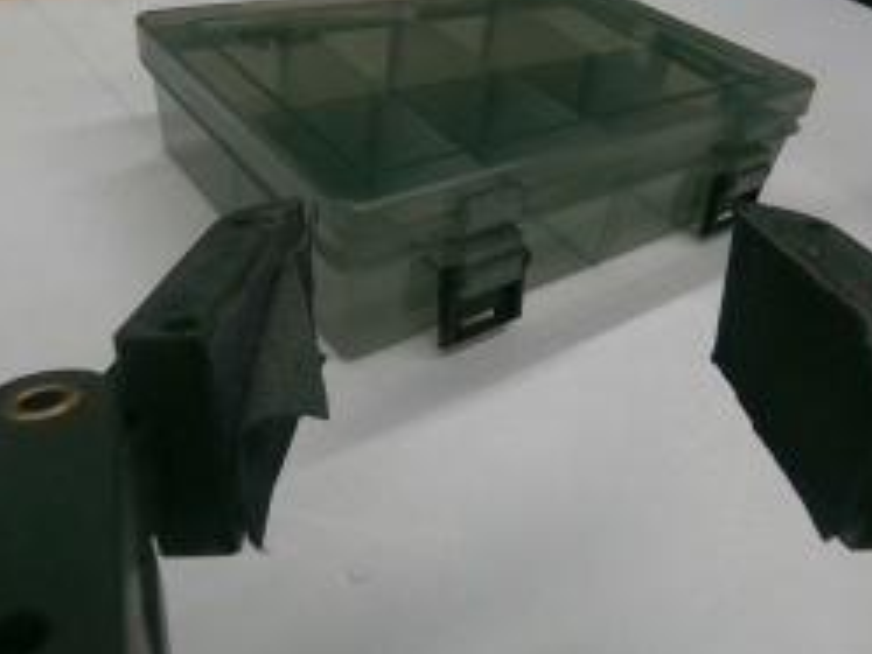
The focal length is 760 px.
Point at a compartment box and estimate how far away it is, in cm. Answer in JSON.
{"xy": [509, 180], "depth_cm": 19.7}
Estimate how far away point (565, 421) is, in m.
0.199
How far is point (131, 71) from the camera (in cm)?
31.1
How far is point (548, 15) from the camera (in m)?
0.334
